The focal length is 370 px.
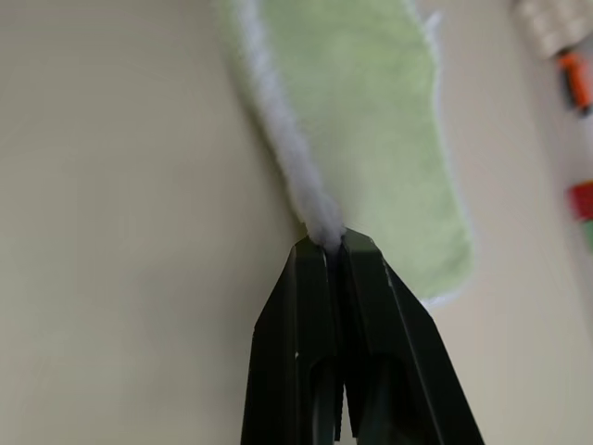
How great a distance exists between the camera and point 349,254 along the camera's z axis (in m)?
0.073

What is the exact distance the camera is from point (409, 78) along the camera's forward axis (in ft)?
0.749

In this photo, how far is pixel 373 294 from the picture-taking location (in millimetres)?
66

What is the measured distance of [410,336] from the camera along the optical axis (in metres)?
0.061

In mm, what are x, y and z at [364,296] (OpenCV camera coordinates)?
(12, 13, 65)

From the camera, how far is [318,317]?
6.3 cm

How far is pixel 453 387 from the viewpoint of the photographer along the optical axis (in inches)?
2.21

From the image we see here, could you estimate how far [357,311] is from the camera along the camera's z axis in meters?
0.063

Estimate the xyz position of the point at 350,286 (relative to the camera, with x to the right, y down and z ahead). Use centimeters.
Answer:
(1.0, 1.2, 6.8)

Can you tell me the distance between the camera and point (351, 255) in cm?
7.3

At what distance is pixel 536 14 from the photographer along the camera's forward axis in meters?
0.474
